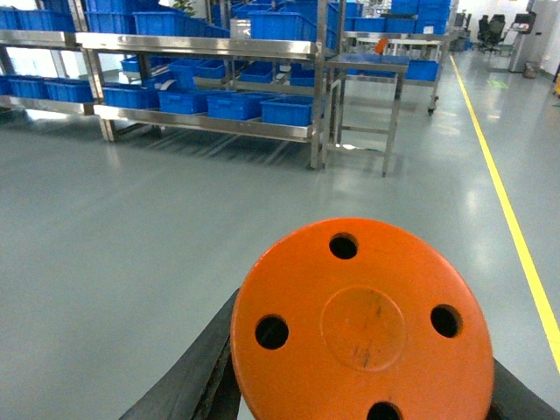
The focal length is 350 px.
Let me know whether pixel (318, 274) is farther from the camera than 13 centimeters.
No.
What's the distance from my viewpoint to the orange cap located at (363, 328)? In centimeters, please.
6.6
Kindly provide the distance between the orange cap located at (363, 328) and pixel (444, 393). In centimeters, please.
1.8
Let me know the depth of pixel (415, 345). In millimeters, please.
65
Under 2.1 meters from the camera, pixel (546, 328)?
Yes.
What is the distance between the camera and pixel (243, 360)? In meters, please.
0.066
